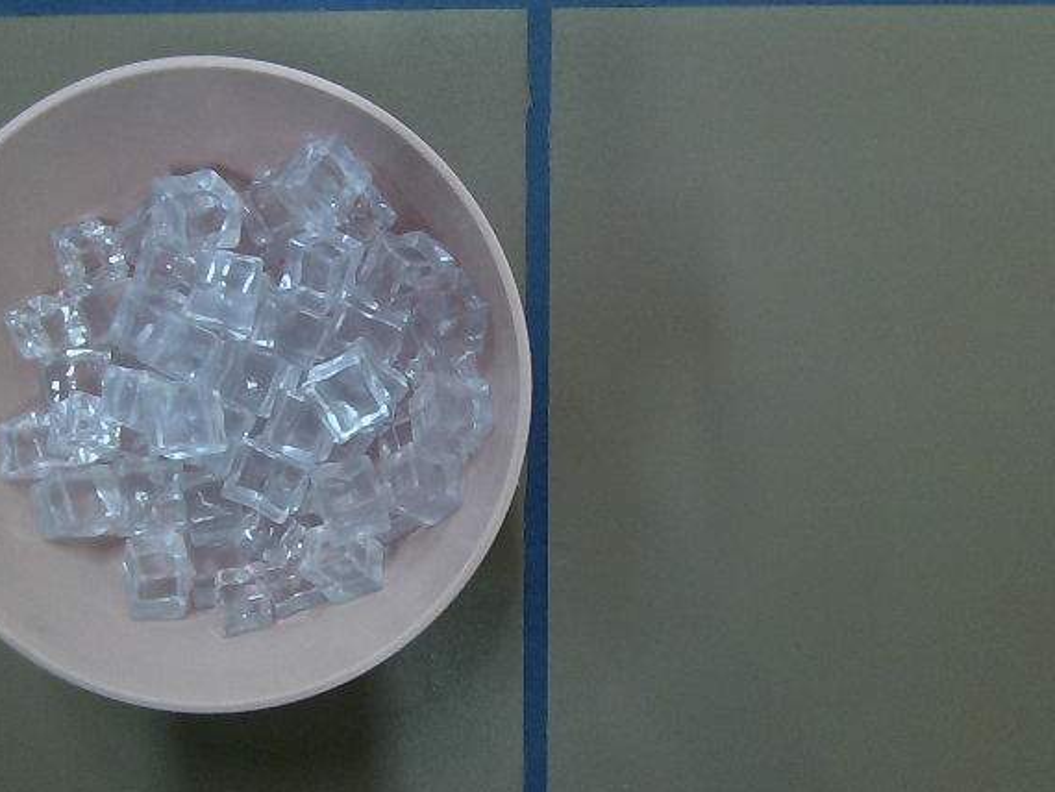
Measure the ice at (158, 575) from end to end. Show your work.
Actual size ~ 3.2 cm
Endpoints: (153, 531), (164, 619)
Apparent size = sqrt((164 - 153)**2 + (619 - 531)**2) = 89 px
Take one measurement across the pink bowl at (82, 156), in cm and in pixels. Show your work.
Actual size ~ 20.1 cm
Endpoints: (207, 58), (207, 709)
Apparent size = 709 - 58 = 651 px
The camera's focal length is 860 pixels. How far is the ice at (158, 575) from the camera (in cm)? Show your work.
Distance = focal length * actual size / apparent size = 860 * 3.2 / 89 = 30.9 cm
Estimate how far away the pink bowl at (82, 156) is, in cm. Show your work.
Distance = focal length * actual size / apparent size = 860 * 20.1 / 651 = 26.6 cm
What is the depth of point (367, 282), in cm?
30.7
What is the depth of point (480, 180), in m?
0.354
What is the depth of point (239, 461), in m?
0.307
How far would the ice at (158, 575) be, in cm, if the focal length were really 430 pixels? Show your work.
Distance = focal length * actual size / apparent size = 430 * 3.2 / 89 = 15.5 cm
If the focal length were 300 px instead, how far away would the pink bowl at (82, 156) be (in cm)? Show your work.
Distance = focal length * actual size / apparent size = 300 * 20.1 / 651 = 9.3 cm
